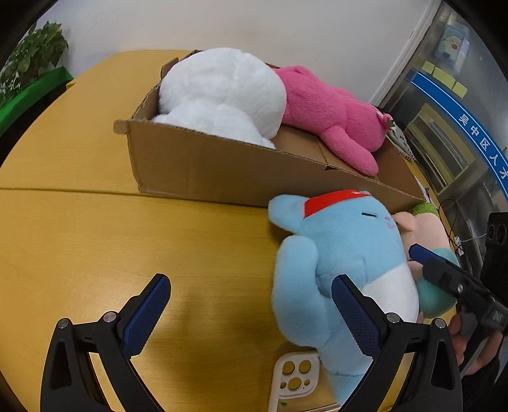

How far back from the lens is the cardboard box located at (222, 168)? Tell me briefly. Estimated at 155 mm.
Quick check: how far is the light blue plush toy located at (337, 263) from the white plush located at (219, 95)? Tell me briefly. Straight line: 173 mm.
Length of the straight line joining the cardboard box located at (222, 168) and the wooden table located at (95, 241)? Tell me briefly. Straight line: 141 mm.
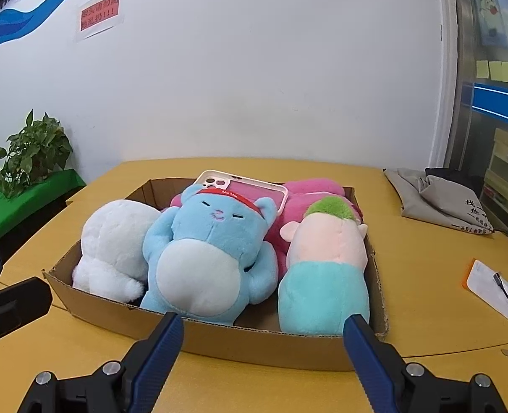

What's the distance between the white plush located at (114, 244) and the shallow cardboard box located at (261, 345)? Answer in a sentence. They're about 226 mm apart.
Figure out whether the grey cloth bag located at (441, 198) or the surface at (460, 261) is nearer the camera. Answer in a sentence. The surface at (460, 261) sits closer.
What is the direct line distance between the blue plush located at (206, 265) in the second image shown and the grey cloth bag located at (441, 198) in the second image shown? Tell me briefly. Close to 628 mm.
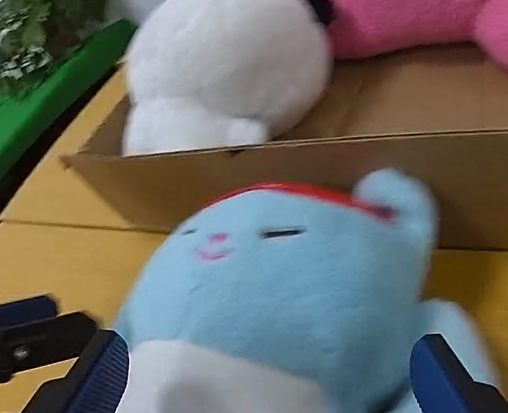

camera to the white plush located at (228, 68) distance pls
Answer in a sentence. The camera is 271 mm from the white plush located at (228, 68).
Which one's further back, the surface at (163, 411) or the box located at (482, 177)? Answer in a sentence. The box located at (482, 177) is further.
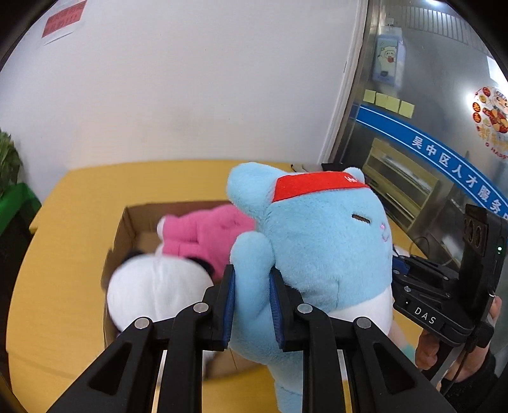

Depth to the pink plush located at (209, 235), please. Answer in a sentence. The pink plush located at (209, 235) sits about 330 mm away.
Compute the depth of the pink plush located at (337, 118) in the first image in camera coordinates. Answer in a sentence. The camera is 286 mm from the pink plush located at (337, 118) in the first image.
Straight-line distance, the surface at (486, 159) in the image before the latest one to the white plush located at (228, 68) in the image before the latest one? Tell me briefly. Best guess: 172 mm.
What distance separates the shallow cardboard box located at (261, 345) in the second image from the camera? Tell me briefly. Maybe 225 mm.
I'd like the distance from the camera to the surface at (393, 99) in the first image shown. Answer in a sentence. Its depth is about 721 mm.
